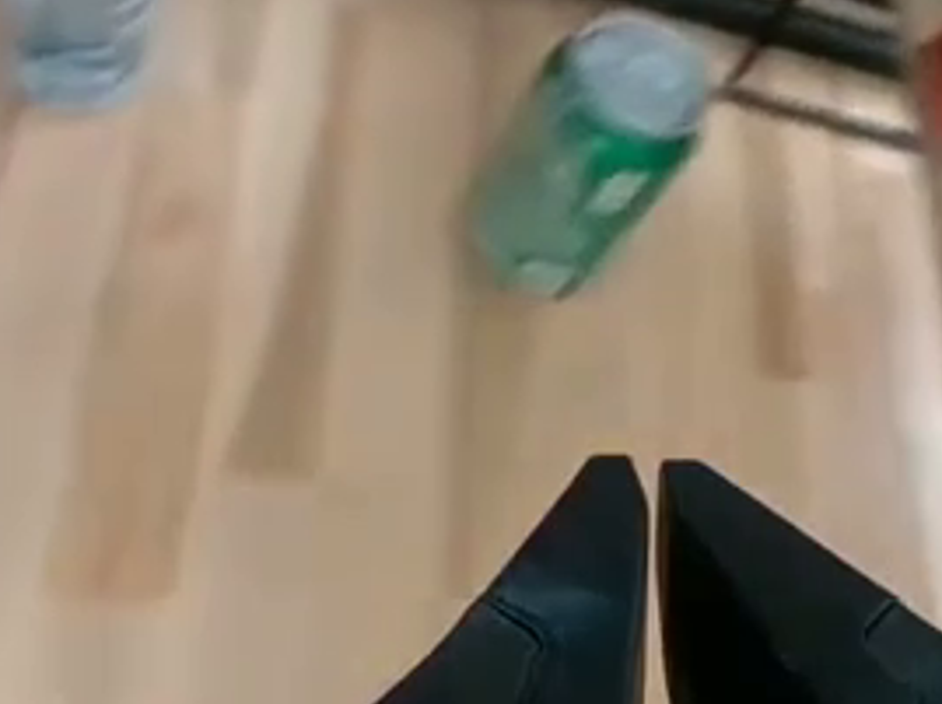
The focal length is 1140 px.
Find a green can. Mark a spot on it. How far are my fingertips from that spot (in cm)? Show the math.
Where the fingertips would meet: pixel (673, 515), depth: about 10.9 cm
Green can: pixel (586, 148), depth: about 39.9 cm
Forward = object depth - fingertip depth = 39.9 - 10.9 = 29.0 cm
Right of the fingertips: about -0.2 cm
Down from the fingertips: about -7.9 cm
Distance = sqrt(forward^2 + right^2 + down^2) = sqrt(29.0^2 + (-0.2)^2 + (-7.9)^2) = 30.1 cm
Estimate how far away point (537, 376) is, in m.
0.475
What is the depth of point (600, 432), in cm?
47.4
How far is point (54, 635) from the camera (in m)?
0.366
